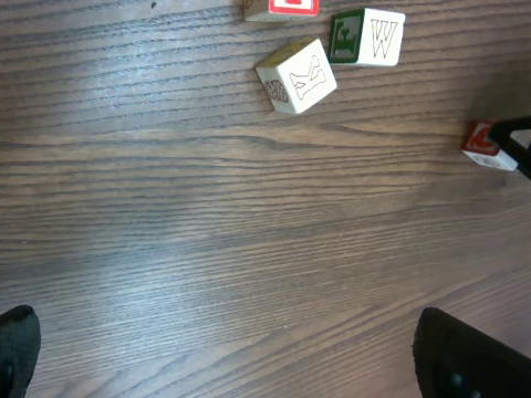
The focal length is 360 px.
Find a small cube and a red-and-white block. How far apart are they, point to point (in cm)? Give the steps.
Small cube: pixel (366, 29), depth ~ 20.2 cm
Red-and-white block: pixel (481, 149), depth ~ 29.0 cm
Difference in the image plane ~ 14.2 cm
Depth difference = 29.0 - 20.2 = 8.8 cm
Distance = sqrt(difference in the image plane**2 + depth difference**2) = sqrt(14.2**2 + 8.8**2) = 16.7 cm
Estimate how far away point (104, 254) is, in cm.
21.8
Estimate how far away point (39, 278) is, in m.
0.208
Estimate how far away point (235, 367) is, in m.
0.286
